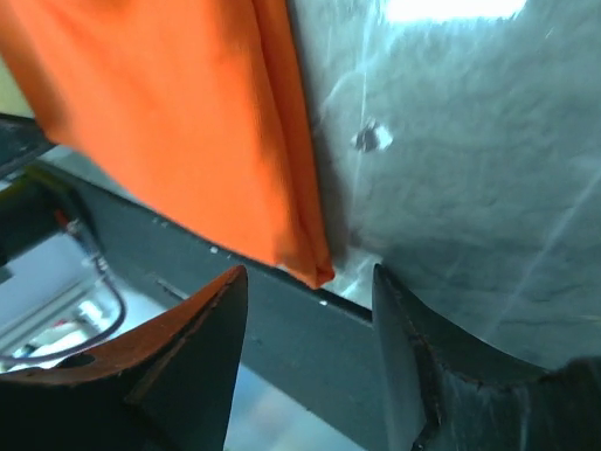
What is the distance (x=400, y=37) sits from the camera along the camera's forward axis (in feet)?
0.305

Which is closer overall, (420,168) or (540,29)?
(540,29)

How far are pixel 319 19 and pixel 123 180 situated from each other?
0.484 feet

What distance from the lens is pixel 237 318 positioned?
13.3 centimetres

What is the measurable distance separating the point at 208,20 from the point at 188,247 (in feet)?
0.580

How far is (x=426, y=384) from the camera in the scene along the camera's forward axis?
2.73 inches

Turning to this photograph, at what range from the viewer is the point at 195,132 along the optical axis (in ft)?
0.496

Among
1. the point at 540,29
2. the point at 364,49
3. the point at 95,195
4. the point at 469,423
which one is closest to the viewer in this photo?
the point at 469,423

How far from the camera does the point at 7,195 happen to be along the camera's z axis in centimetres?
43.6

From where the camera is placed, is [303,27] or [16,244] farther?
[16,244]

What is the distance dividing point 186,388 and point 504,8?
0.089m

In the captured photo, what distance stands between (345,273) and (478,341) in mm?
80

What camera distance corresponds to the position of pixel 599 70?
0.070 m

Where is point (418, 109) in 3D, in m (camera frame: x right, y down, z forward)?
(0.026, -0.026, 0.100)

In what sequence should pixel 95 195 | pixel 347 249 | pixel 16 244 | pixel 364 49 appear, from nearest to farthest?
pixel 364 49
pixel 347 249
pixel 95 195
pixel 16 244

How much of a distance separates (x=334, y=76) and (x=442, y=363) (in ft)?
0.237

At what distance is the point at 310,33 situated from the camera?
0.357 feet

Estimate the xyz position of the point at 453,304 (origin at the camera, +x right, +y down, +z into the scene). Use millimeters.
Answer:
(44, 23, 131)

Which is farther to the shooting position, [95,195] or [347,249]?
[95,195]

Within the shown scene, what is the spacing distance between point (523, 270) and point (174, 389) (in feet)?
0.263

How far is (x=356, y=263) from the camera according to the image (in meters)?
0.154

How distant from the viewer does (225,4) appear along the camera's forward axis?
0.105 metres

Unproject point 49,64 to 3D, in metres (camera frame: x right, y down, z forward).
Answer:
(-0.109, -0.070, 0.204)
